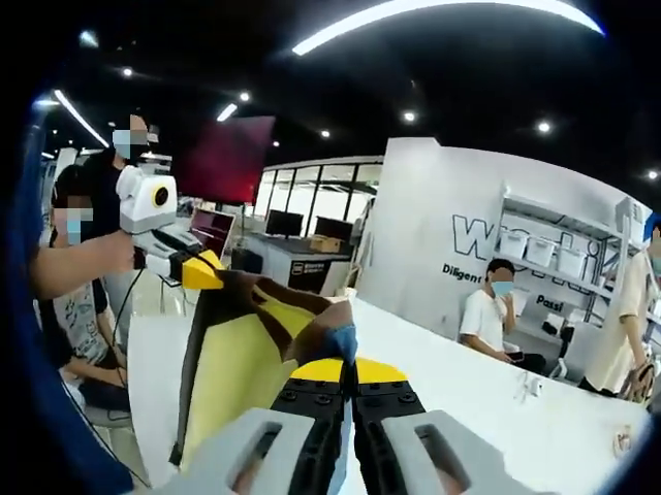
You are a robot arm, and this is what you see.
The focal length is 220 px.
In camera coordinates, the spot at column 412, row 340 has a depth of 115cm.
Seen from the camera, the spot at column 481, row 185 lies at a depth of 231cm.
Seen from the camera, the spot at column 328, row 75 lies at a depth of 191cm.
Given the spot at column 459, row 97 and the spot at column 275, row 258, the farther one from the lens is the spot at column 275, row 258.
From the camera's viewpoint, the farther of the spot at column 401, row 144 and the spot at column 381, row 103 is the spot at column 401, row 144.
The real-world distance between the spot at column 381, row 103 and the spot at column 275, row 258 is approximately 239cm.
